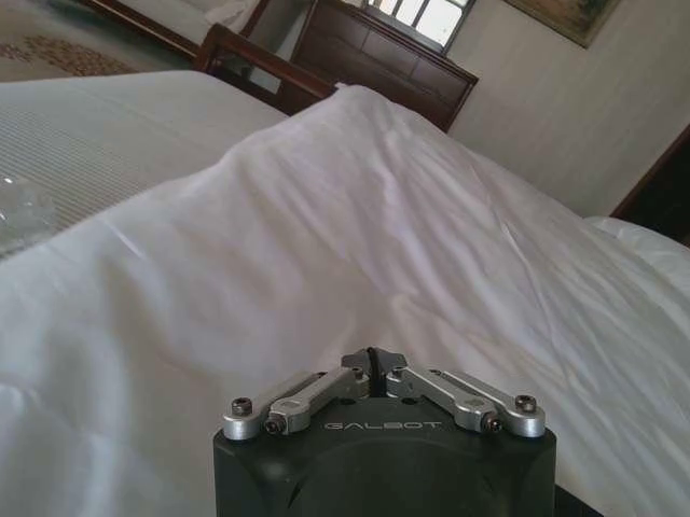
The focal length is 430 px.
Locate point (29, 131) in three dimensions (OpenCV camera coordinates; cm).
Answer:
(-46.4, -19.4, 61.6)

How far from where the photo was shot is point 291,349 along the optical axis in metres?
0.23

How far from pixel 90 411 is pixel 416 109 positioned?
2.98 metres

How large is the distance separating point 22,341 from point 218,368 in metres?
0.07

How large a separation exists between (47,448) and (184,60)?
3621mm

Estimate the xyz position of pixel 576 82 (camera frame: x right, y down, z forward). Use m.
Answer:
(1.667, -1.330, 3.078)

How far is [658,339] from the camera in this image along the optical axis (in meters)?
0.58

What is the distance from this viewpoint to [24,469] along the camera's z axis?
0.12 meters

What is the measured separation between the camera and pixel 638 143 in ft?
10.49

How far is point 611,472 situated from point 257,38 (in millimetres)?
2922

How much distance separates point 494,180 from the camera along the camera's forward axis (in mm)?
1091

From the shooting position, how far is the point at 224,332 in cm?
20.6

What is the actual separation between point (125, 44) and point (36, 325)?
10.996 feet

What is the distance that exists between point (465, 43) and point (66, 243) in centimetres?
341.6

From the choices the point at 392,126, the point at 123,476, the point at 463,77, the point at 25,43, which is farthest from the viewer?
the point at 463,77

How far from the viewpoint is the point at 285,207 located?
362 mm

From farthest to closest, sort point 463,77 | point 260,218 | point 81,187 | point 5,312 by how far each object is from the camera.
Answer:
point 463,77 > point 81,187 > point 260,218 > point 5,312

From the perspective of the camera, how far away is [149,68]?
263.3cm

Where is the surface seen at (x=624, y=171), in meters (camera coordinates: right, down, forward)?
(2.163, -0.725, 3.296)

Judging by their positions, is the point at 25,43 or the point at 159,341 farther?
the point at 25,43

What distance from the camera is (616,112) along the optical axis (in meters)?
3.13

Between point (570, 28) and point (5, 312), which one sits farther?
point (570, 28)

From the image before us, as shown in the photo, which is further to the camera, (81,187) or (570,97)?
(570,97)
